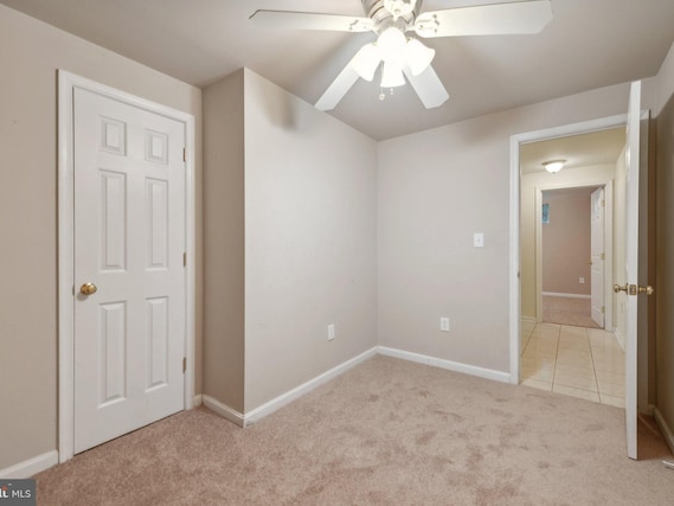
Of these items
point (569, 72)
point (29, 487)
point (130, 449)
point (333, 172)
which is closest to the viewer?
point (29, 487)

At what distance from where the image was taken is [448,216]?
9.69 ft

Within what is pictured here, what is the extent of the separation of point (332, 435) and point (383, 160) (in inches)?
101

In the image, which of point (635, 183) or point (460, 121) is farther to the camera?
point (460, 121)

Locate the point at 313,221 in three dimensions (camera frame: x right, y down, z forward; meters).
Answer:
(-0.19, -0.26, 2.54)

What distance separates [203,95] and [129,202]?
94 cm

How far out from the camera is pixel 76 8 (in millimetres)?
1488

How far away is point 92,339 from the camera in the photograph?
176 centimetres

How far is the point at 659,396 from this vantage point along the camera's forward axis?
2.05m

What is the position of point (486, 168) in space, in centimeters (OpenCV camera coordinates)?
(128, -72, 275)

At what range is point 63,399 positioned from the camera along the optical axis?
5.37ft

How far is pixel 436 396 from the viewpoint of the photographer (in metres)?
2.39

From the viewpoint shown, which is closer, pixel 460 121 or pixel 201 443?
pixel 201 443

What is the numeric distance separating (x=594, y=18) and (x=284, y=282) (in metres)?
2.25

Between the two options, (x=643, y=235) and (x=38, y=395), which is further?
(x=643, y=235)

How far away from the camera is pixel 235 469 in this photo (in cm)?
160

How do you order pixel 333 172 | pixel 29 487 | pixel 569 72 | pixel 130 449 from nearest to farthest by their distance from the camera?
pixel 29 487 < pixel 130 449 < pixel 569 72 < pixel 333 172

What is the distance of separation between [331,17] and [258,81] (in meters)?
0.96

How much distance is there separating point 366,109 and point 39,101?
6.71 ft

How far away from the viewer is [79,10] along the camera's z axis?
4.91 feet

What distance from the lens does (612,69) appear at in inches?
79.5

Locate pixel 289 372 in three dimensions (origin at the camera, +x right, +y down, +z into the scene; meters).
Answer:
(-0.35, 0.88, 2.32)

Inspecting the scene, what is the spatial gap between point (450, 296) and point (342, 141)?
68.0 inches
